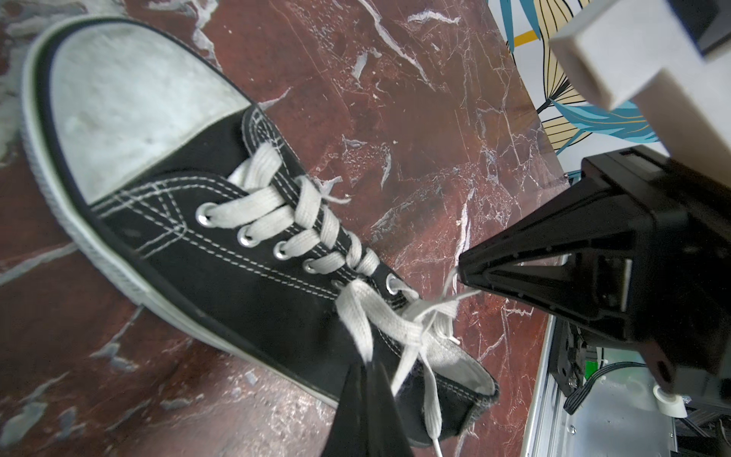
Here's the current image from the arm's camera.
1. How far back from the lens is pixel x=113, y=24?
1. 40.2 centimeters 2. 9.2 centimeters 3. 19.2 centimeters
2
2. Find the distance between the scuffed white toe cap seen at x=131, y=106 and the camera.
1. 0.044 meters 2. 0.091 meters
2
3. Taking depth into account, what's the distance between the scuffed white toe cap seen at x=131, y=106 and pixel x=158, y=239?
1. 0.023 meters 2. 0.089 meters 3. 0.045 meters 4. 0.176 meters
3
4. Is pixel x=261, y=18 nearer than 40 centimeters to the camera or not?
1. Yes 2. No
1
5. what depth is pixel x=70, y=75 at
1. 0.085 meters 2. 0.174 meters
1
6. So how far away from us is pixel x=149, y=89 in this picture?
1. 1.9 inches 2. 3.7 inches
2
